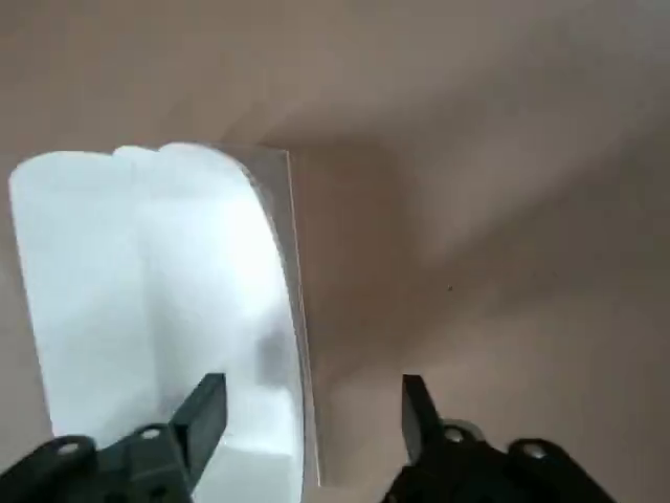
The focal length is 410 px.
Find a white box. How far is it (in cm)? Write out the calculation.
Position in the image: (158, 284)
Endpoints: (37, 349), (292, 309)
Size in the image = sqrt((292 - 37)^2 + (349 - 309)^2) = 258 px
Real size: about 10.7 cm
Distance = focal length * real size / size in the image = 410 * 10.7 / 258 = 17.0 cm
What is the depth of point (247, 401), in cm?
17.0
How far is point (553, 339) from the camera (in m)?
0.216
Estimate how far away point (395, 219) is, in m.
0.229
